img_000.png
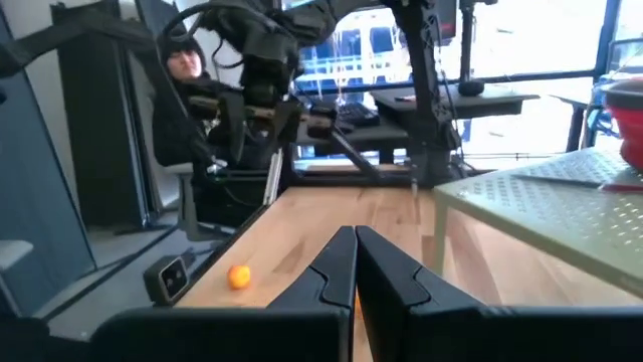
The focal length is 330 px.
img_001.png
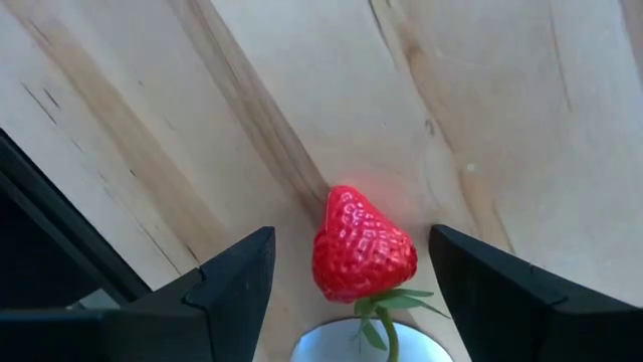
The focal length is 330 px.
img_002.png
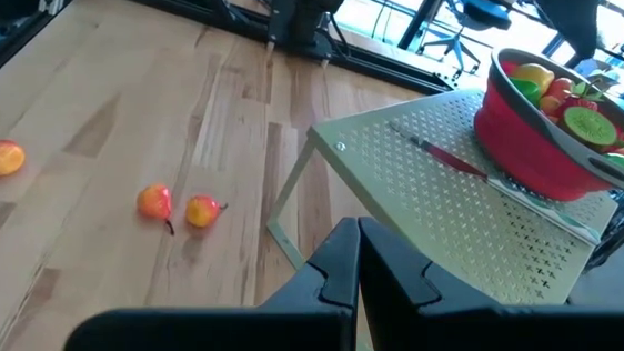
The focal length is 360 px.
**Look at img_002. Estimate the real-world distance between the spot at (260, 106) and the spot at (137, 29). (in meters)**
0.23 meters

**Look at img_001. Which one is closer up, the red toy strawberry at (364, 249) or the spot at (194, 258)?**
the red toy strawberry at (364, 249)

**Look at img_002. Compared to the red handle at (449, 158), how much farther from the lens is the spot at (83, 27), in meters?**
0.18 meters

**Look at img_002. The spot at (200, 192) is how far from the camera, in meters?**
0.41 meters

